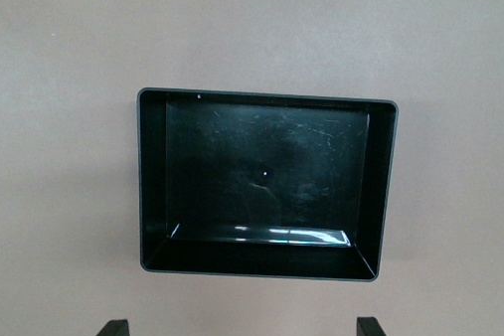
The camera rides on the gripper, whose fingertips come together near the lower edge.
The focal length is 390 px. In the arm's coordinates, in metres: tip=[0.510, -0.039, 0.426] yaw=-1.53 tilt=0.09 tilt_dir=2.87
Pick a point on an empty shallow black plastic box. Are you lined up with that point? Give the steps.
Empty shallow black plastic box: pixel (263, 184)
Going straight down, the gripper lands at: (266, 166)
Offset right in the picture ≈ -0.005 m
Offset up in the picture ≈ -0.028 m
Picture right, in the arm's axes = (cos(yaw), sin(yaw)) = (cos(-1.53), sin(-1.53)) = (0.041, -0.999)
Picture up, in the arm's axes = (-sin(yaw), cos(yaw)) = (0.999, 0.041)
Move = offset right × picture right + offset up × picture up = -0.005 × (0.041, -0.999) + (-0.028) × (0.999, 0.041) = (-0.028, 0.004) m
Goal = tip + move = (0.510, -0.039) + (-0.028, 0.004) = (0.482, -0.035) m
Length of the move = √((-0.028)² + 0.004²) = 0.028 m
Lined up (within 0.02 m)? 0.028 ≥ 0.02, so no
